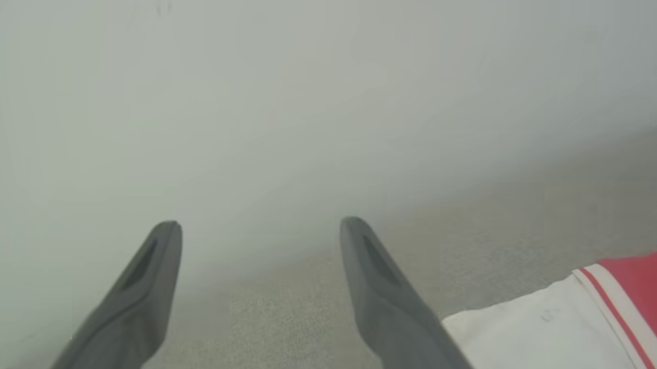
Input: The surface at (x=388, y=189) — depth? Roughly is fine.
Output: Roughly 598 mm.
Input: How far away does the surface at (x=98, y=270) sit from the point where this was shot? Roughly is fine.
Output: That's 505 mm.
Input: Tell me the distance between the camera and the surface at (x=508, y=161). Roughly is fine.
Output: About 647 mm from the camera.
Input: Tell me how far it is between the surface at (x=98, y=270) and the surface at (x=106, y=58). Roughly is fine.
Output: 278 mm or so.
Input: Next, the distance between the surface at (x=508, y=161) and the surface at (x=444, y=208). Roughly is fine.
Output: They're about 265 mm apart.
